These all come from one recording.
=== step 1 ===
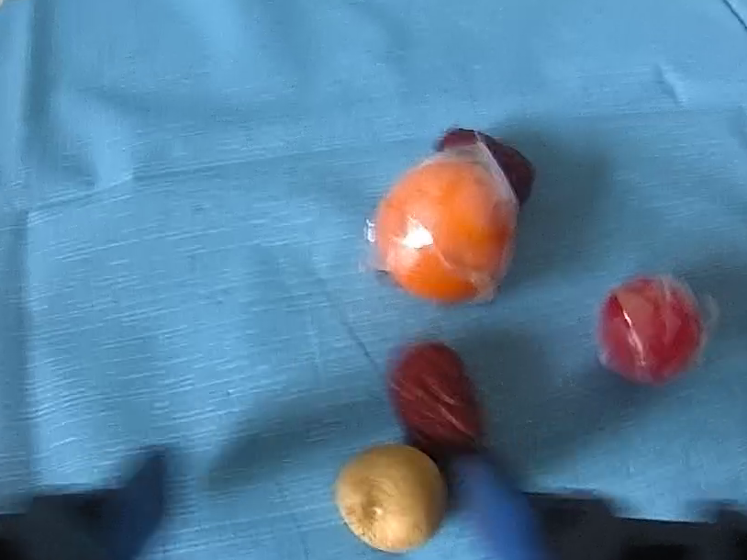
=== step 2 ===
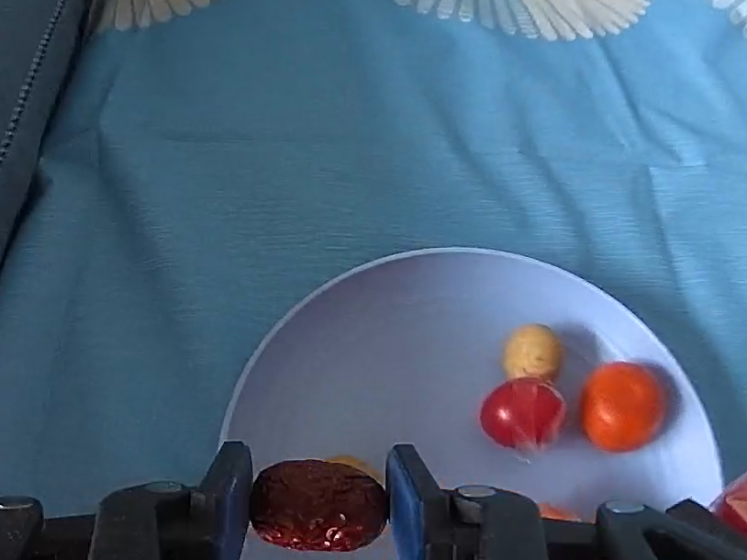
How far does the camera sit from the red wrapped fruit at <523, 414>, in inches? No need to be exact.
10 inches.
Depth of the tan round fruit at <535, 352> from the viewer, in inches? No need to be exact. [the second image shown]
10 inches.
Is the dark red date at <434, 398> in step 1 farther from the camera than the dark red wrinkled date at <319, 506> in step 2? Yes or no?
Yes.
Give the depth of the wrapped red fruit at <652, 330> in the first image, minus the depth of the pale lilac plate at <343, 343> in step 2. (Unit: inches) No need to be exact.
-4 inches.
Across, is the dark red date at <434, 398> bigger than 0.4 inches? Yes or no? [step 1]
Yes.
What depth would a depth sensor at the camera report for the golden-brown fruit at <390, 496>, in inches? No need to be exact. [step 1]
6 inches.
